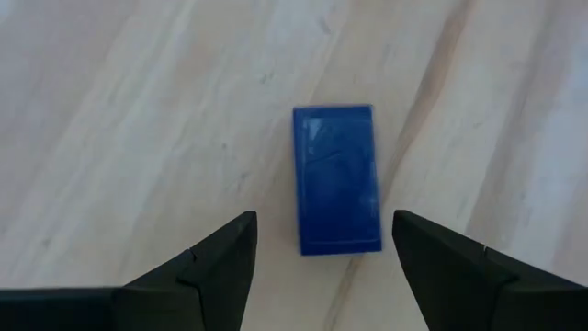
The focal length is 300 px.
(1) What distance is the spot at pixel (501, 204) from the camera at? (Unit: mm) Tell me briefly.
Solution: Its depth is about 148 millimetres.
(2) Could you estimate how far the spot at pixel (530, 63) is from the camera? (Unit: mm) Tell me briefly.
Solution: 158 millimetres from the camera.
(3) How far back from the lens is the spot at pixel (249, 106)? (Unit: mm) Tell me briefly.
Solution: I'd estimate 139 millimetres.
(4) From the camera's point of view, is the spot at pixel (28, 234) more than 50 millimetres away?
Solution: yes
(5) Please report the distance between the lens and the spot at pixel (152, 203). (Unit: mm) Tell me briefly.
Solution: I'd say 130 millimetres.
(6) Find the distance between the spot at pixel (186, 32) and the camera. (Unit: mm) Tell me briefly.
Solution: The camera is 139 millimetres from the spot at pixel (186, 32).
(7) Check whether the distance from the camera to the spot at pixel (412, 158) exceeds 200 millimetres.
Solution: no
